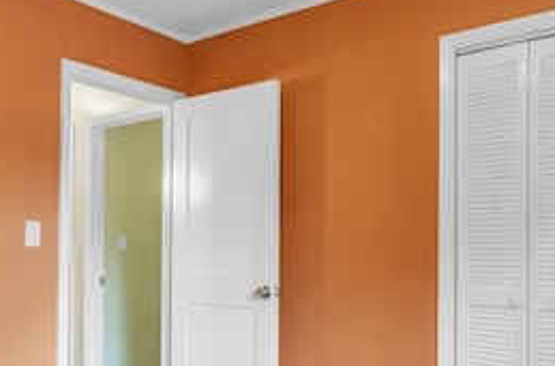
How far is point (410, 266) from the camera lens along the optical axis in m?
2.92

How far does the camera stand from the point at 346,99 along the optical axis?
3.22m

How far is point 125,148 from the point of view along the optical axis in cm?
460

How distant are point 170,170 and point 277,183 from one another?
31.6 inches

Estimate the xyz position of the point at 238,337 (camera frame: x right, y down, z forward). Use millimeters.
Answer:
(-224, 876, 3316)

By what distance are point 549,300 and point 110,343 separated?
3.04 metres

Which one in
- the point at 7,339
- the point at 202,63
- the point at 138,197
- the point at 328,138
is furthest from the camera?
the point at 138,197

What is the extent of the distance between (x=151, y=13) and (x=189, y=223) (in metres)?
1.24

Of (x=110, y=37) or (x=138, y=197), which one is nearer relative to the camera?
(x=110, y=37)

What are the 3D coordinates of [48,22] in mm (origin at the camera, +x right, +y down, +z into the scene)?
(-1184, -814, 3084)

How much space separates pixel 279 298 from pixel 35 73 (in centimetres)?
173

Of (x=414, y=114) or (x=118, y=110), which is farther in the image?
(x=118, y=110)

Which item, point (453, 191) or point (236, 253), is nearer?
point (453, 191)

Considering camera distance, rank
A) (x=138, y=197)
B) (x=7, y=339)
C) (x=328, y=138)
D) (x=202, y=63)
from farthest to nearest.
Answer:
(x=138, y=197), (x=202, y=63), (x=328, y=138), (x=7, y=339)

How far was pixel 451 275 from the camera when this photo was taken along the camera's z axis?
9.15 feet

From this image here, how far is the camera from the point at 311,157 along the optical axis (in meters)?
3.31

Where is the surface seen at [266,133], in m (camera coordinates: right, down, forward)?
(-0.07, -0.26, 3.35)

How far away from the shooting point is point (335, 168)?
3208 mm

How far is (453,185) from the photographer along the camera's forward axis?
2.82 meters

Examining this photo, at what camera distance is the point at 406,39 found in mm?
3060

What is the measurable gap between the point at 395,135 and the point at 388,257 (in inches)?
23.6

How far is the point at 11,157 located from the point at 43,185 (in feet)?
0.70

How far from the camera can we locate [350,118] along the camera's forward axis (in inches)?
126
